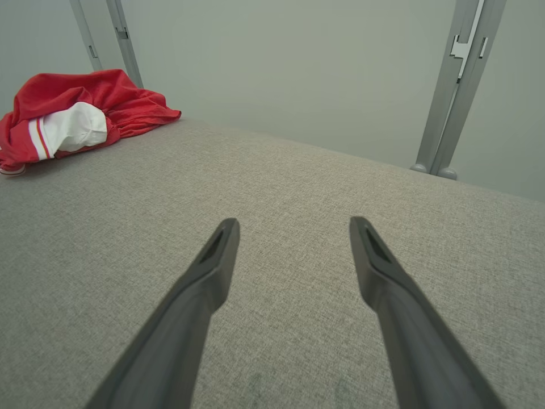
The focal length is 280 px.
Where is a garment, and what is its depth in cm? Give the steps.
Pixel: (76, 111)
Endpoints: (54, 74), (79, 152)
Size in the image = sqrt((79 - 54)^2 + (152 - 74)^2) = 82 px
Actual size: about 11.7 cm
Depth = focal length * actual size / size in the image = 280 * 11.7 / 82 = 40.0 cm
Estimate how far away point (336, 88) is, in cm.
60.0
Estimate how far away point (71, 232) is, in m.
0.26
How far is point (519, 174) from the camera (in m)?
0.51
